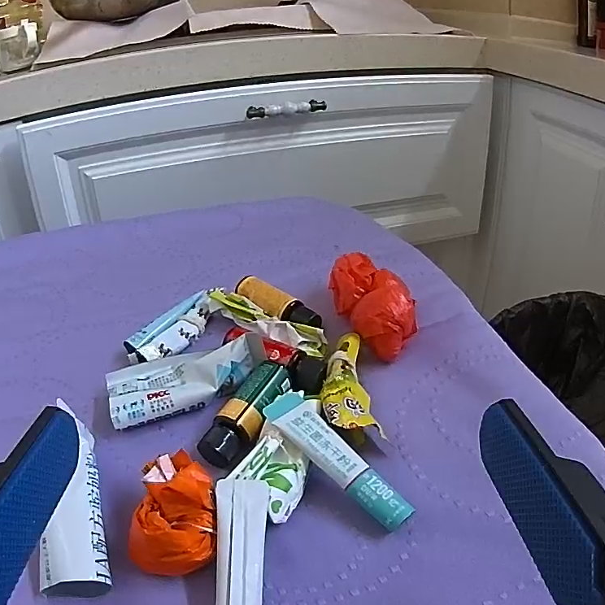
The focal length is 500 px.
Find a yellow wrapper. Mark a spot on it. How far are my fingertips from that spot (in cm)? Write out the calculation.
Where the fingertips would meet: pixel (276, 403), depth: about 13.1 cm
Yellow wrapper: pixel (345, 403), depth: about 25.3 cm
Ahead = object depth - fingertip depth = 25.3 - 13.1 = 12.2 cm
Right of the fingertips: about 3.6 cm
Down from the fingertips: about 3.3 cm
Total distance = sqrt(ahead^2 + right^2 + down^2) = sqrt(12.2^2 + 3.6^2 + 3.3^2) = 13.1 cm
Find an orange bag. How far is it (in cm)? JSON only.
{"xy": [173, 524], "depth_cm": 19.1}
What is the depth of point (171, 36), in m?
0.73
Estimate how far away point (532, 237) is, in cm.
81.4
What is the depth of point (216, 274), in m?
0.43
